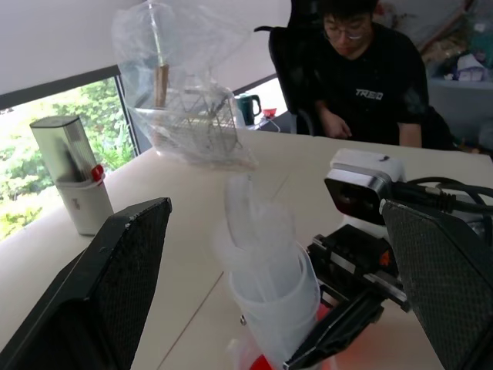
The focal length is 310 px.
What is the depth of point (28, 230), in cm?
51.0
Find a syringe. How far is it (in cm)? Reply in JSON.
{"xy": [270, 284], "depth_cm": 15.9}
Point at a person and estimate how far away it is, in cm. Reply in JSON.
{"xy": [362, 69], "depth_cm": 99.1}
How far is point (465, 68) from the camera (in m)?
1.310
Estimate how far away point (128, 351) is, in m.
0.070
